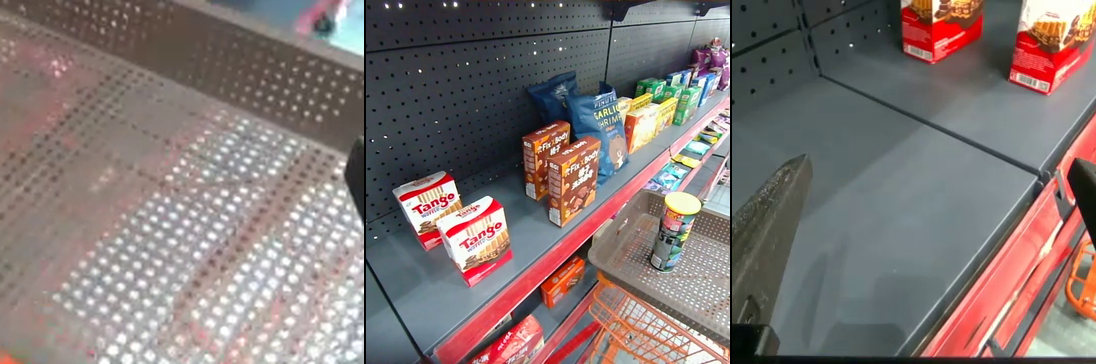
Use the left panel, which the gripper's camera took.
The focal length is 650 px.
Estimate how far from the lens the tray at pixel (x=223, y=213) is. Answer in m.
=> ~0.522 m
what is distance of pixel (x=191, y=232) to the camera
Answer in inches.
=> ~20.0 in
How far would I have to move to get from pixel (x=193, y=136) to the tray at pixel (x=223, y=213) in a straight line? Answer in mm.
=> ~87 mm
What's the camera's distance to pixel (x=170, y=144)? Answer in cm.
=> ~56.8 cm
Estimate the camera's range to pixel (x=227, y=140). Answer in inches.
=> ~22.7 in
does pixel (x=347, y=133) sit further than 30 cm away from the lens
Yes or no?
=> yes
